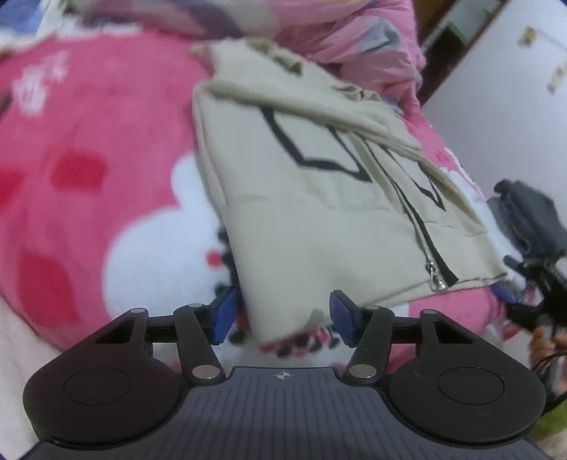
1. Range to the pink plush blanket at <88, 141>? Roughly is fine. Tell me briefly.
Roughly 15 centimeters from the viewpoint.
2. What's the distance from my viewpoint to the spot at pixel <256, 248>? Roughly is fine. Answer in a sentence.
It's about 16 centimeters away.
3. the beige zip jacket at <319, 197> further than 40 centimeters from cam
No.
4. Kindly provide the distance between the pink plush blanket at <88, 141> and the beige zip jacket at <319, 197>. Roughly is fine. Tell me briefly.
Best guess: 20 centimeters.
5. How far is the spot at pixel <312, 11> from where the picture was taken? Roughly is fine. Tell me briefly.
40 centimeters.
6. From the camera's point of view, which is nearer: the spot at pixel <473, 305> or the spot at pixel <466, 63>? Answer in a sentence.
That would be the spot at pixel <473, 305>.
7. What depth does the camera see the spot at pixel <382, 105> at? Roughly is fine. Tell me briefly.
Estimated at 50 centimeters.
